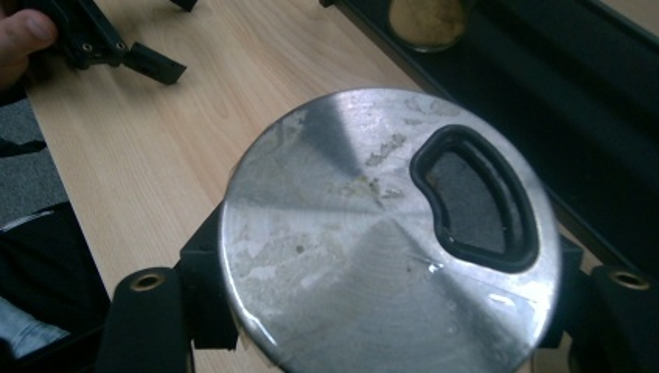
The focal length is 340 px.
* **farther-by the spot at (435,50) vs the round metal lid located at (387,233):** 22.3 cm
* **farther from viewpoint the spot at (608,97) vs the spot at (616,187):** the spot at (608,97)
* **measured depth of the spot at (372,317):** 6.5 cm
